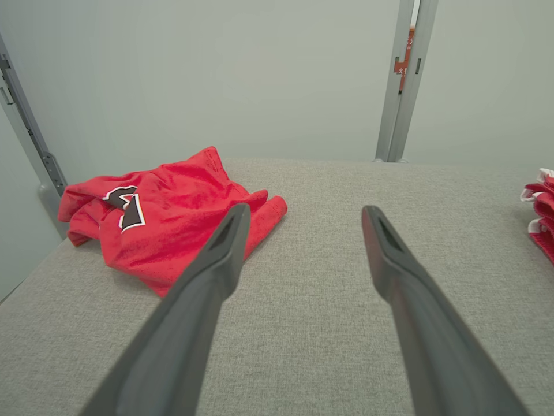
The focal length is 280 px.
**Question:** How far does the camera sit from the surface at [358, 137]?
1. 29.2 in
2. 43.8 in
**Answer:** 1

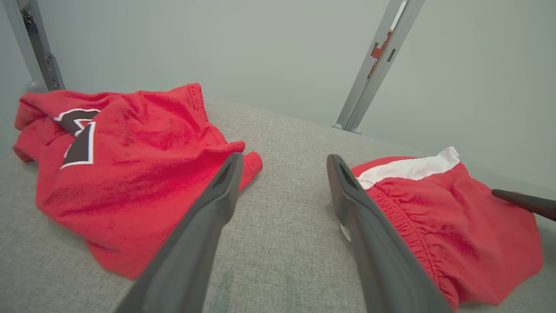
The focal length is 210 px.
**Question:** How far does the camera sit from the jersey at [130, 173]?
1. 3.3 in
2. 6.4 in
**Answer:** 2

